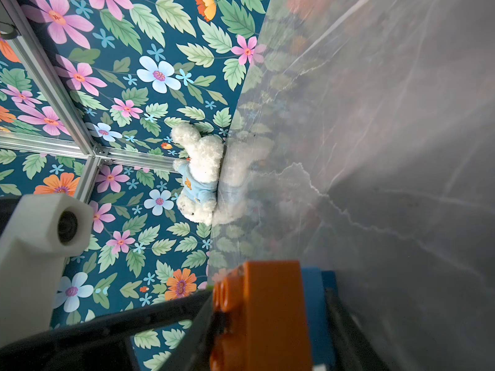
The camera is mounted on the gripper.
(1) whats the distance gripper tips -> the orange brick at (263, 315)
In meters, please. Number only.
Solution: 0.03
